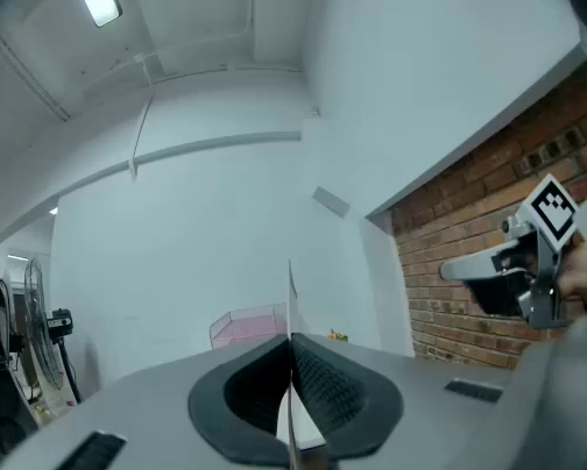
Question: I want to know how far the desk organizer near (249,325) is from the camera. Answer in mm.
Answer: 787

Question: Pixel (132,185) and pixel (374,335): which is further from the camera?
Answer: pixel (132,185)

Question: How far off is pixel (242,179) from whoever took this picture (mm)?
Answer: 1055

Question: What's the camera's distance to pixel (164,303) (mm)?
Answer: 800

